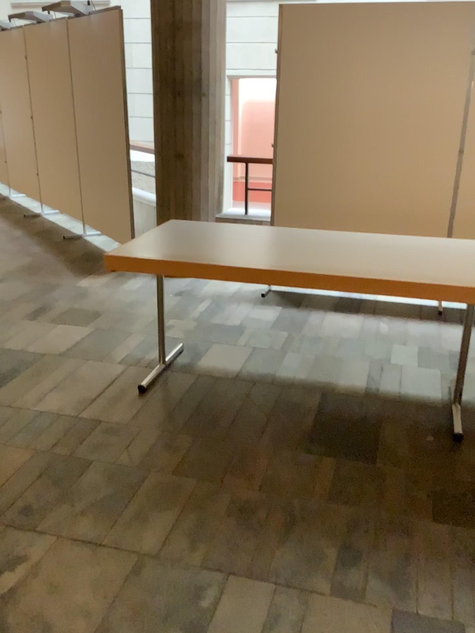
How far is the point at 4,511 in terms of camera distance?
2326 mm

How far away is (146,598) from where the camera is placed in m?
1.95

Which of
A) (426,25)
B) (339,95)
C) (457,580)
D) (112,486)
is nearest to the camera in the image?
(457,580)

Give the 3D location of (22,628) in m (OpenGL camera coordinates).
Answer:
(-0.61, -0.89, -1.83)

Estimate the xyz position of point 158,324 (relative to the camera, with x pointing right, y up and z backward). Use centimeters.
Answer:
(-42, -4, -344)

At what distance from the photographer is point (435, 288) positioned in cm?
253

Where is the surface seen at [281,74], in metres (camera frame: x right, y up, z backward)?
(0.30, 1.62, -4.32)

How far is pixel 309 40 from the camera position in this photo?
4.22 m

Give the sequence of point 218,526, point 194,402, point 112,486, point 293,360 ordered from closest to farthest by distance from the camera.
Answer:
point 218,526 → point 112,486 → point 194,402 → point 293,360

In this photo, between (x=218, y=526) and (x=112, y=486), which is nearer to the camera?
(x=218, y=526)

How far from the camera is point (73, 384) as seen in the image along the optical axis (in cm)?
330

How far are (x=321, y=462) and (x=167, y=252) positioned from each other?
1183 millimetres

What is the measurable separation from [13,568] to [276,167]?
3.27 m

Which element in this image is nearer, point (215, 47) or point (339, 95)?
point (339, 95)

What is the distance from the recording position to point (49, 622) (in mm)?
1854

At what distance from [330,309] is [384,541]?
2326 mm

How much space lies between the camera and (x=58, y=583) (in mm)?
2001

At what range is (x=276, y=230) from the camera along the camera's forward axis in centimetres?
343

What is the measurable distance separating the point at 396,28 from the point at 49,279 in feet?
9.82

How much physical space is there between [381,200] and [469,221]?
1.93 feet

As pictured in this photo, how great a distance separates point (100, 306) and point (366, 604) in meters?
2.95

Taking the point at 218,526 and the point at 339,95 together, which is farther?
the point at 339,95

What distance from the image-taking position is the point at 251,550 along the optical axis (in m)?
2.16
